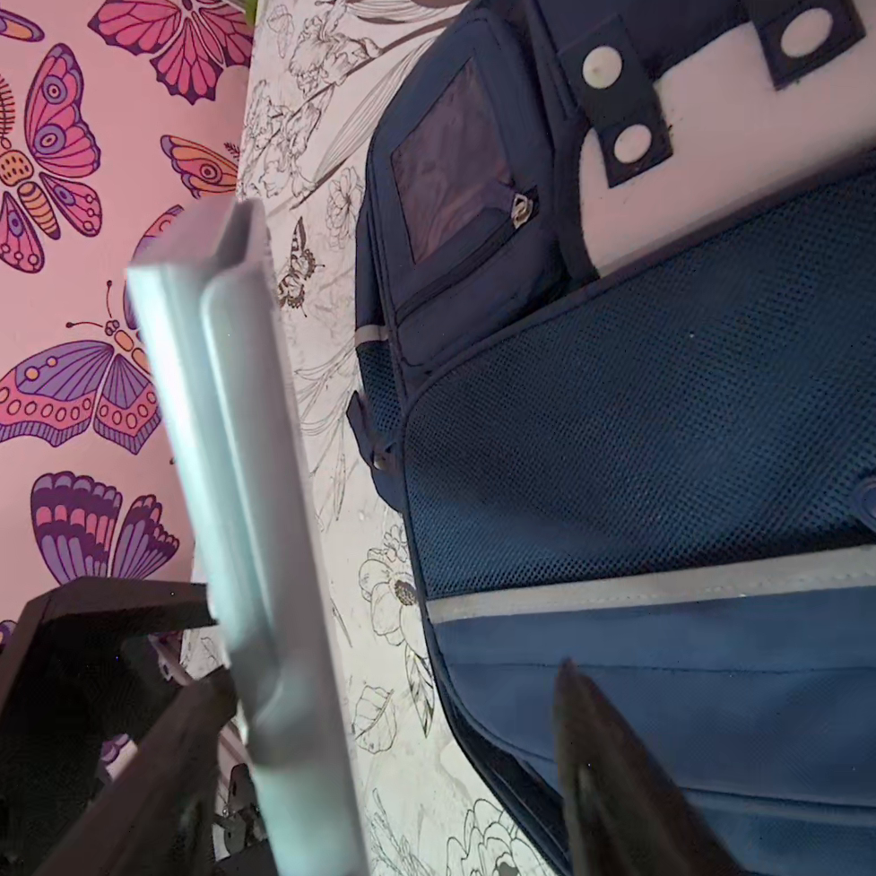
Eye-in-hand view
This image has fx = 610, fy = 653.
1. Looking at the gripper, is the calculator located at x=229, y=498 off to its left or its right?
left
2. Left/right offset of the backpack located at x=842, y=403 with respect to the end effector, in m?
right: 0.130
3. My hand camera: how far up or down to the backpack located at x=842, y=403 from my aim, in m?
up: 0.003
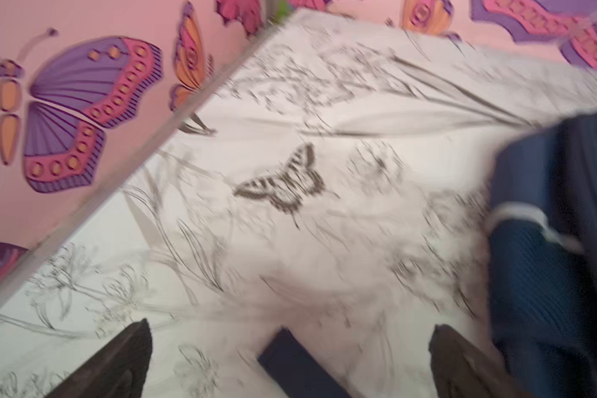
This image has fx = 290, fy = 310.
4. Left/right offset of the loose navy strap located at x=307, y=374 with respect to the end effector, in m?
right: 0.010
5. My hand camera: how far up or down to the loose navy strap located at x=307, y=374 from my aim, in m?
down: 0.090
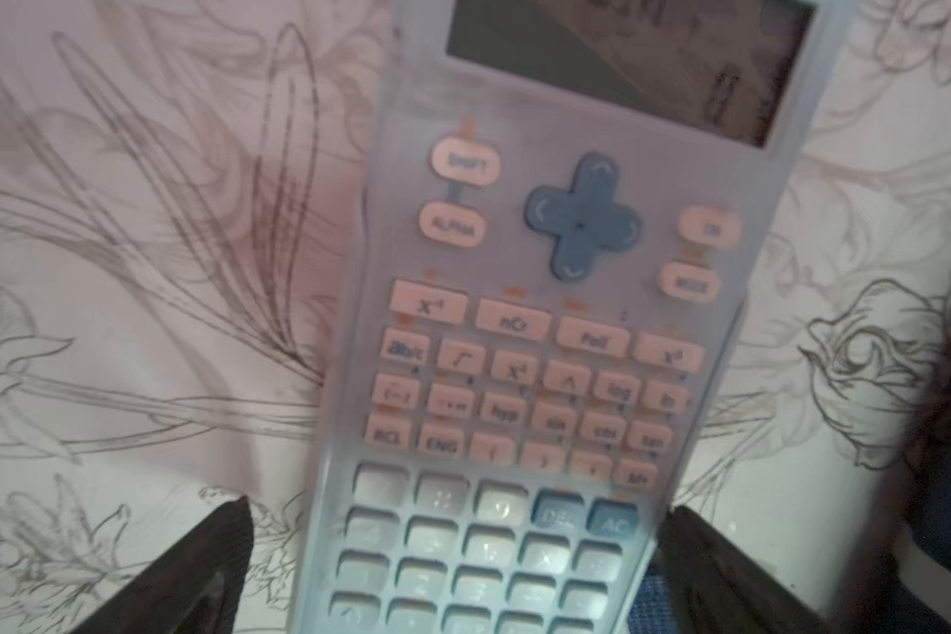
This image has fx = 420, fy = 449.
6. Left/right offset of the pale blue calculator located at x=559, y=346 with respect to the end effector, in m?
right: 0.019
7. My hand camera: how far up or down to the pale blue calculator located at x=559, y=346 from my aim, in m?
up: 0.042
